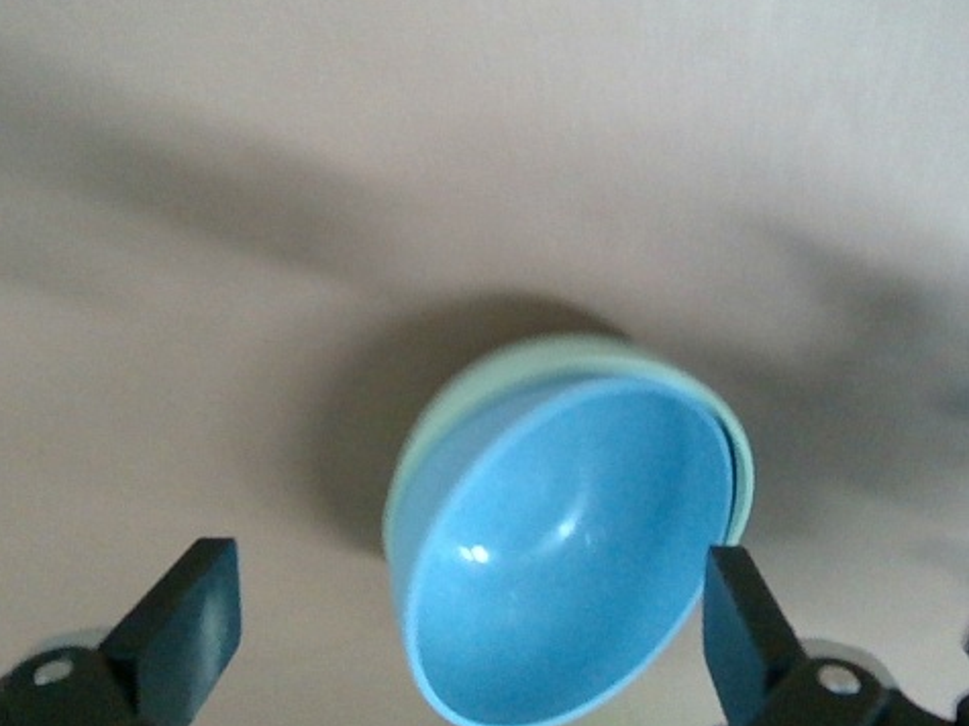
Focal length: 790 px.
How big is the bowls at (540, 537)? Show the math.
Physical span ≈ 14.1 cm
Endpoints: (433, 706), (655, 359)
Span in pixels = √((655 − 433)² + (706 − 359)²) = 412 px
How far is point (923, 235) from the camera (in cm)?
31.8
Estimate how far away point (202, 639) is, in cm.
13.5
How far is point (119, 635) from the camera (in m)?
0.117
